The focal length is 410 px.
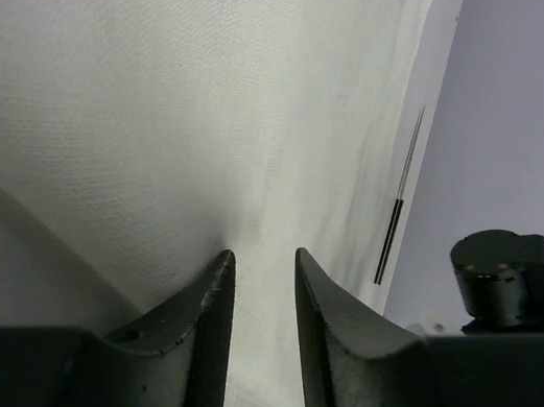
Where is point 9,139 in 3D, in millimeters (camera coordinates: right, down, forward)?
(-45, -11, 69)

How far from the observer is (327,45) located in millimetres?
190

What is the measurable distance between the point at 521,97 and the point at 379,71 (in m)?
0.518

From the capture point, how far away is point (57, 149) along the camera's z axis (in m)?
0.078

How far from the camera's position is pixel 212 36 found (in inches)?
4.41

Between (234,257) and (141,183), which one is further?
(234,257)

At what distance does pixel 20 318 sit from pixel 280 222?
125 millimetres

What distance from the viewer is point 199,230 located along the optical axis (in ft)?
0.429

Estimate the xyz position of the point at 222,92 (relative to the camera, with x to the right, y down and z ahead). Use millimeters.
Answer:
(-15, -34, 123)

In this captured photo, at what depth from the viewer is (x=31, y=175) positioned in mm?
74

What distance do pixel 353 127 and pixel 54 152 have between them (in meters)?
0.216

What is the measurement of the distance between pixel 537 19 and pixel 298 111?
0.673m

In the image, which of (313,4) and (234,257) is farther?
(313,4)

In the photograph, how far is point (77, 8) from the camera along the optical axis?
0.073 m

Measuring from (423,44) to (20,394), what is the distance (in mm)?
459

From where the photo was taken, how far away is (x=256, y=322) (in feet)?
0.643

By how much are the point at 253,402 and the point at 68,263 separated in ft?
0.557

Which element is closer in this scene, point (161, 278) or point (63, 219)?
point (63, 219)

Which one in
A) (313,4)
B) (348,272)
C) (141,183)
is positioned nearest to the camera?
(141,183)

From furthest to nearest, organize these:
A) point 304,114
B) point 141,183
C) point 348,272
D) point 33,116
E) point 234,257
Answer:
point 348,272 → point 304,114 → point 234,257 → point 141,183 → point 33,116

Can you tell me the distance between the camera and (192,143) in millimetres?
116

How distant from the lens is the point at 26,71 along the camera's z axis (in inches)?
2.69

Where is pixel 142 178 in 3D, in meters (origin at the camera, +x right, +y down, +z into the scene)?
(-0.032, -0.006, 0.101)
